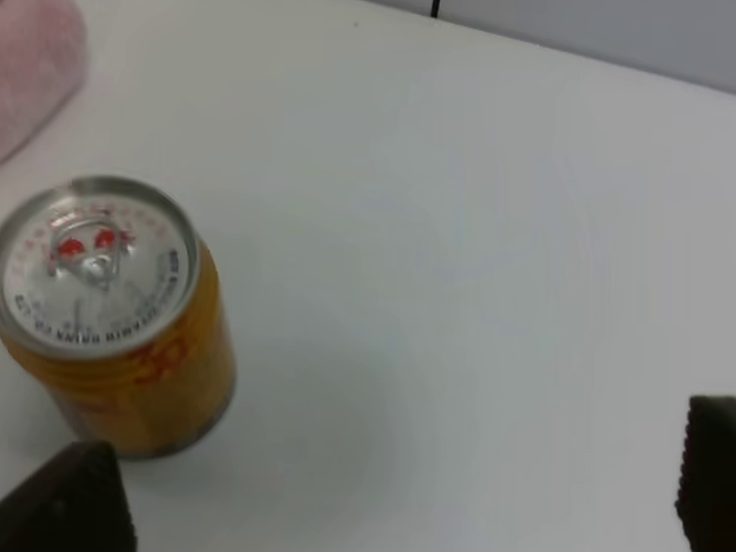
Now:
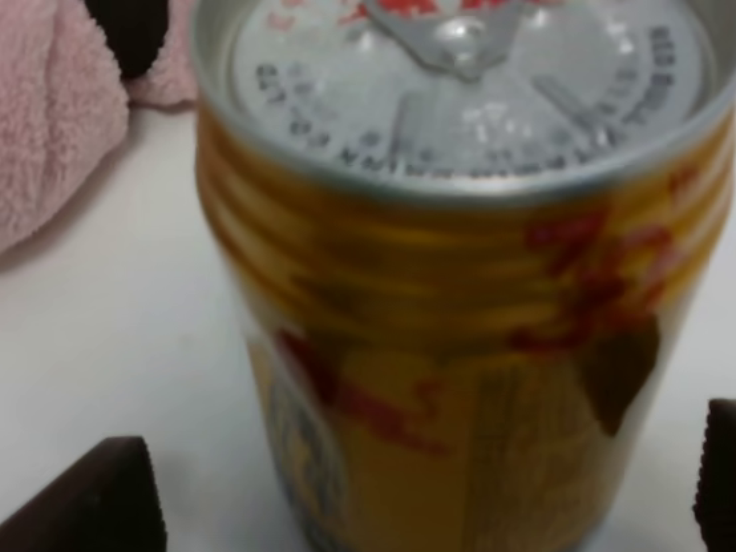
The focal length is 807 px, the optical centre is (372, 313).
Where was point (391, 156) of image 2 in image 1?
[76, 332]
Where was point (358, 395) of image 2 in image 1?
[86, 405]
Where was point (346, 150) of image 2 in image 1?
[58, 333]
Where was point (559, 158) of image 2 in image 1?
[137, 323]
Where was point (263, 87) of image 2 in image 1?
[20, 307]
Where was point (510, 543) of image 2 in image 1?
[173, 431]
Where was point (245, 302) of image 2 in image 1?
[31, 376]
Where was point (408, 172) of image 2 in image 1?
[83, 339]
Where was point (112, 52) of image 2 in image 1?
out of view
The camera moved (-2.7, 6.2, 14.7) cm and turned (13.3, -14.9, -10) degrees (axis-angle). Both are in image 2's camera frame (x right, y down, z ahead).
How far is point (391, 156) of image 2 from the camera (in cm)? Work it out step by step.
Same point in image 1: (76, 332)
Lens distortion: small
With the camera's turn undone = (76, 332) rotated by (-13.3, 14.9, 10) degrees = (278, 484)
Shift in y = 484 - 156 = 328 px
Pixels from centre = 484 - 313 = 171 px
Depth = (focal length × move down - pixels from centre × move ahead) / shift = (807 × 6.2 - 171 × 14.7) / 328 = (5003.4 - 2513.7) / 328 = 2489.7 / 328 = 7.6 cm
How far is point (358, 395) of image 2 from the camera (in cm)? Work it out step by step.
Same point in image 1: (86, 405)
Lens distortion: small
With the camera's turn undone = (86, 405) rotated by (-13.3, 14.9, 10) degrees = (271, 558)
Shift in y = 558 - 395 = 163 px
Pixels from centre = 558 - 313 = 245 px
Depth = (focal length × move down - pixels from centre × move ahead) / shift = (807 × 6.2 - 245 × 14.7) / 163 = (5003.4 - 3601.5) / 163 = 1401.9 / 163 = 8.6 cm
